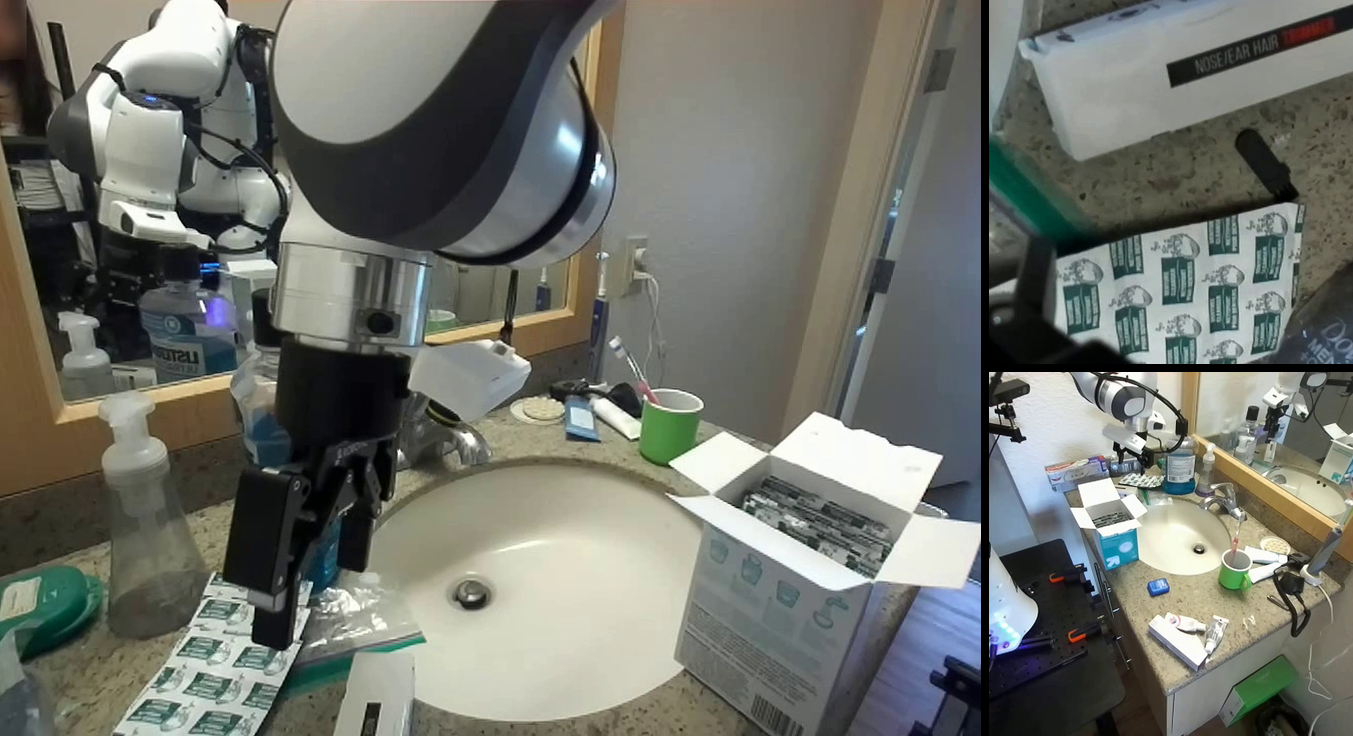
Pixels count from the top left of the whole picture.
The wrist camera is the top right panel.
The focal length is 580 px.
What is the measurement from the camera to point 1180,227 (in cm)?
26.9

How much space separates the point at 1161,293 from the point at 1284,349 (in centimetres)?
8.9

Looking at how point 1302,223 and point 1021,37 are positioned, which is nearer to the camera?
point 1021,37

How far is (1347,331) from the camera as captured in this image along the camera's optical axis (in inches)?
12.06

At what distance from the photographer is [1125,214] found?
0.270 metres

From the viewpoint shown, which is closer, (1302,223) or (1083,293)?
(1083,293)

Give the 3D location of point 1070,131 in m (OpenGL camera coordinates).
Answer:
(-0.036, 0.018, -0.203)

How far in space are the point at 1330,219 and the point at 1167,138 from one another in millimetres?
107

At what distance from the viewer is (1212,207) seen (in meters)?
0.286

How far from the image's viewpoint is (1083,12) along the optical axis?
22.7 cm

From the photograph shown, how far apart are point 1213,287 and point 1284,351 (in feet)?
0.219

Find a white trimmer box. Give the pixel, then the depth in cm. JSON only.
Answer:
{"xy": [1238, 49], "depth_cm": 21.2}

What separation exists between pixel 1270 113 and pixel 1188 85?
0.256ft

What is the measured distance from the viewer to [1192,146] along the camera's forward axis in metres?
0.269

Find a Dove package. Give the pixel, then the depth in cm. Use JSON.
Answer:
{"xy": [1334, 353], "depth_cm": 30.5}

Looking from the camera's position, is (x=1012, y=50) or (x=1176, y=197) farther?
(x=1176, y=197)

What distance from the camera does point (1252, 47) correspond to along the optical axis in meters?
0.213

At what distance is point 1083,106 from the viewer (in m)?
0.201

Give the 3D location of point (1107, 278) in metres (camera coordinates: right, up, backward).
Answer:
(-0.029, -0.044, -0.262)

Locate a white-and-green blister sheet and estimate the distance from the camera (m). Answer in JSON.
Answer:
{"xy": [1178, 303], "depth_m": 0.286}
